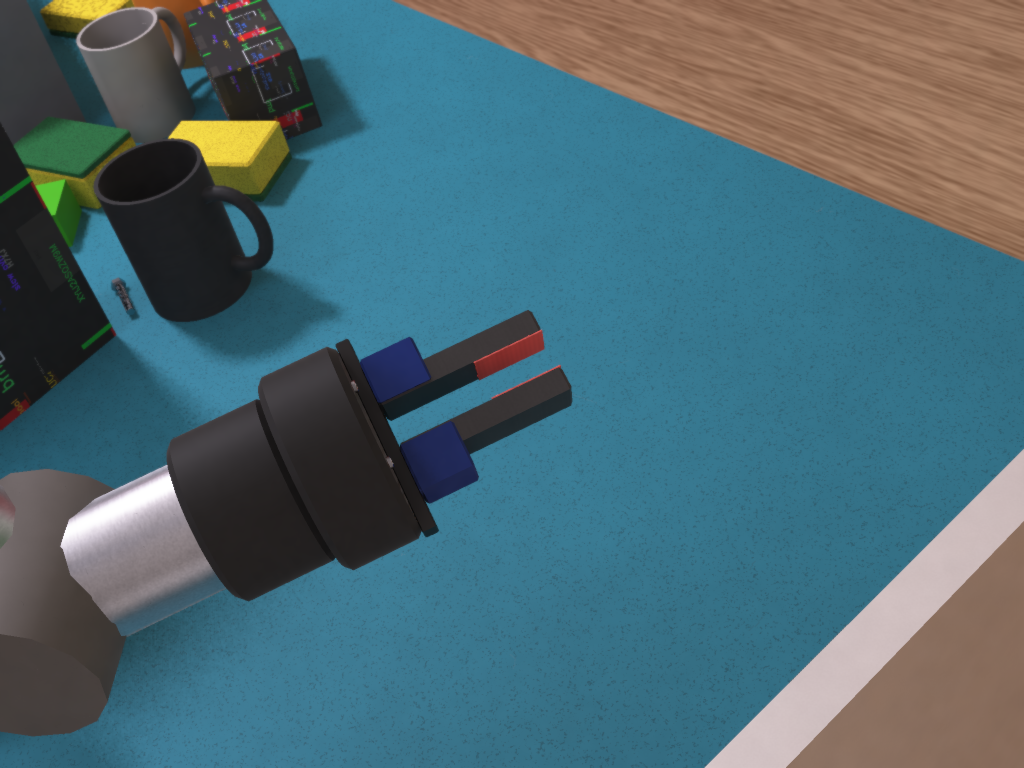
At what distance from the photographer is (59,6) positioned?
121.0 cm

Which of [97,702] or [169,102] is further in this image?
[169,102]

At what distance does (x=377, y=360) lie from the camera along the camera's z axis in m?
0.507

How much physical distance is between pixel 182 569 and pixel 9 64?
27.14 inches

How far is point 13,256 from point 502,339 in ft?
1.375

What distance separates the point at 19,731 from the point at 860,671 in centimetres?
31.7

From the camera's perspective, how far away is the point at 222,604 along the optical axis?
684 mm

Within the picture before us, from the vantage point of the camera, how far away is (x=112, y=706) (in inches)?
25.60

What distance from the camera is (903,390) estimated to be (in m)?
0.701

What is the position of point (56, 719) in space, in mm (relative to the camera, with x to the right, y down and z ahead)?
(-173, 128, 485)

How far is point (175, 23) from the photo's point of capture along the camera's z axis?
1074 mm

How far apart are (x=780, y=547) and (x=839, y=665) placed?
190 millimetres

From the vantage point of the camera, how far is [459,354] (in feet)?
1.661

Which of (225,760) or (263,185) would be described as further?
(263,185)

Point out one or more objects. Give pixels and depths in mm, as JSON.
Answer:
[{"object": "box", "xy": [253, 65], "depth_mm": 963}, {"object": "mug", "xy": [180, 228], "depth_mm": 818}]

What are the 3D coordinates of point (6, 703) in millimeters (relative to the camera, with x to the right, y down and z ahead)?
(-189, 120, 478)

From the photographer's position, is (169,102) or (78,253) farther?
(169,102)

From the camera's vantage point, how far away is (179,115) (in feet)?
3.442
